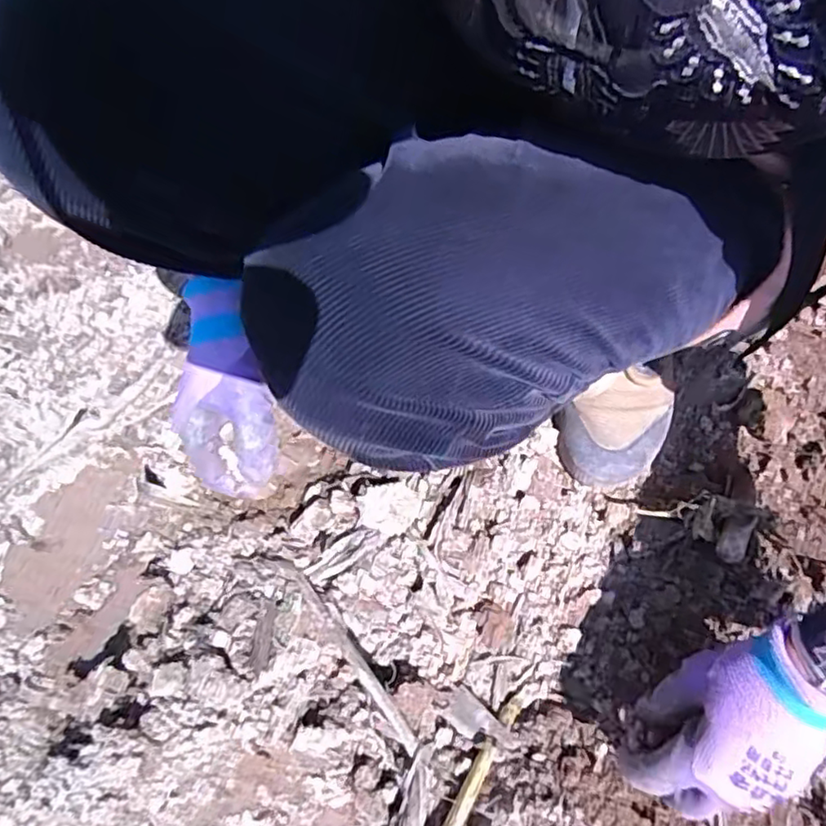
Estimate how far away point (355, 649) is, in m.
0.429
